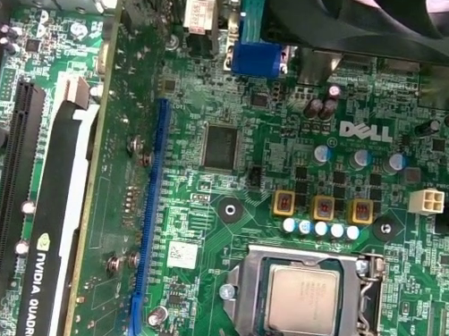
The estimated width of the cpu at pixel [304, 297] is 1.2 inches.
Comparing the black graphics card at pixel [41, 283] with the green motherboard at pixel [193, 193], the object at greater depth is the green motherboard.
